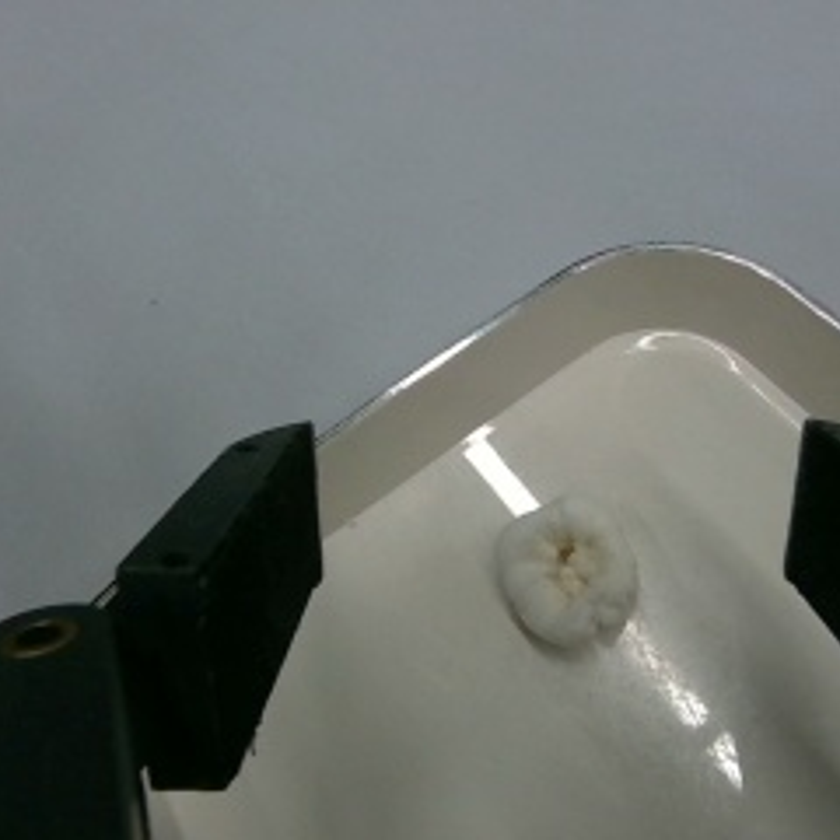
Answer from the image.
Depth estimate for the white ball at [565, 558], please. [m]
0.121 m
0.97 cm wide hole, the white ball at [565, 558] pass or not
No
